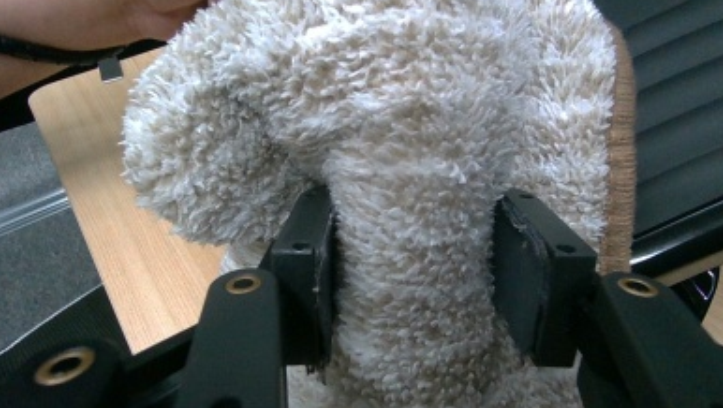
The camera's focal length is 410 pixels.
What is the direct line distance between the fluffy cloth seen at (x=390, y=163) and the point at (x=607, y=313)?
a. 49 mm b. 29 mm
a. 49 mm
Is the fluffy cloth seen at (x=390, y=163) further back in the scene than the point at (x=575, y=189)?
a. No b. Yes
a. No
Quick one: depth of the point at (x=92, y=105)?
a. 716 mm b. 226 mm c. 403 mm d. 1274 mm
c. 403 mm
Depth to the point at (x=371, y=274), please.
a. 89 mm b. 681 mm c. 175 mm d. 346 mm
a. 89 mm
Measure the straight-line distance from the point at (x=433, y=328) to the point at (x=398, y=81).
a. 31 mm b. 96 mm c. 55 mm
c. 55 mm
